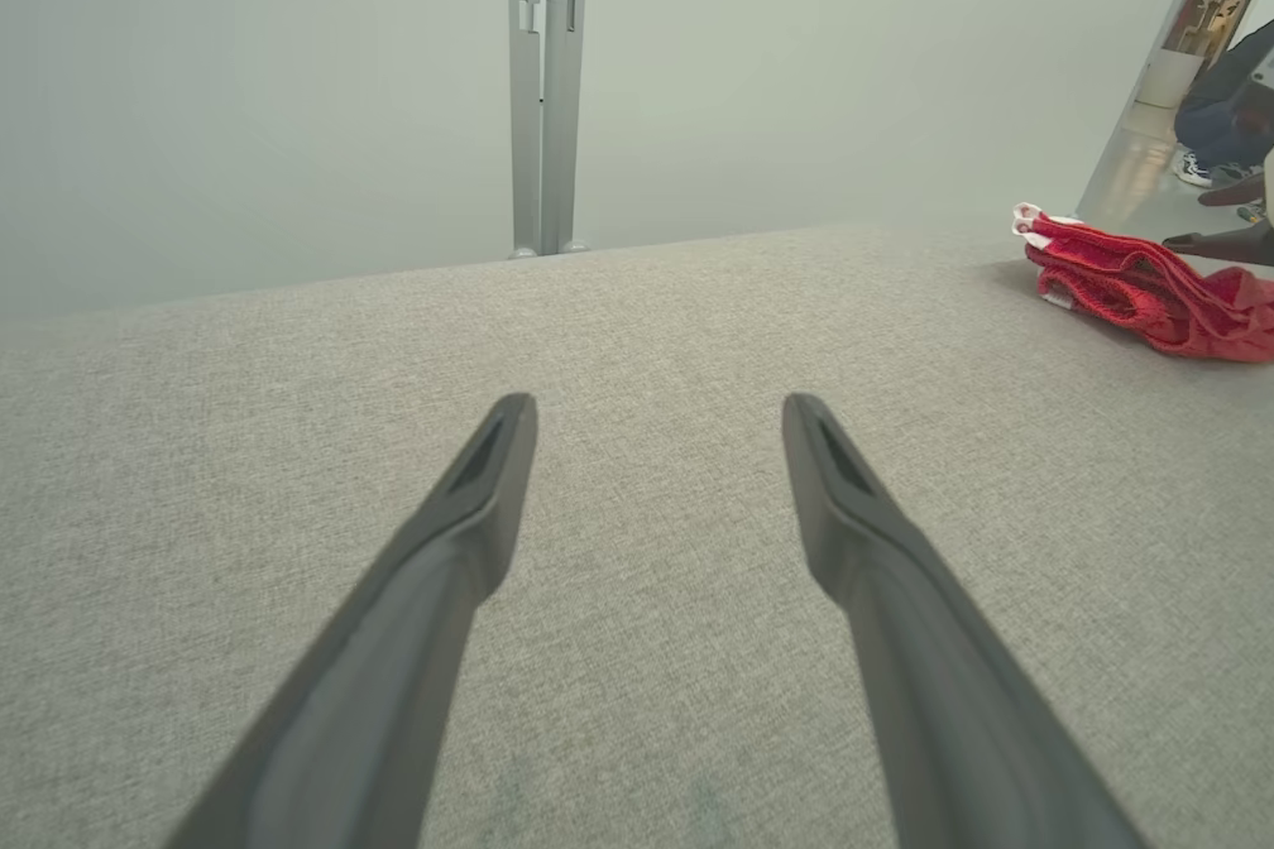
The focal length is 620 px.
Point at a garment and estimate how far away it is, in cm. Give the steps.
Pixel: (1231, 315)
Edge pixels: (1145, 338), (1170, 250)
Size in the image = √((1170 − 1145)² + (338 − 250)²) = 91 px
Physical size ≈ 5.4 cm
Distance = focal length × physical size ÷ size in the image = 620 × 5.4 ÷ 91 = 36.8 cm
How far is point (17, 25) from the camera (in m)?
0.428
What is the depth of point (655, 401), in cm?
27.5
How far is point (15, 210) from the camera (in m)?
0.484
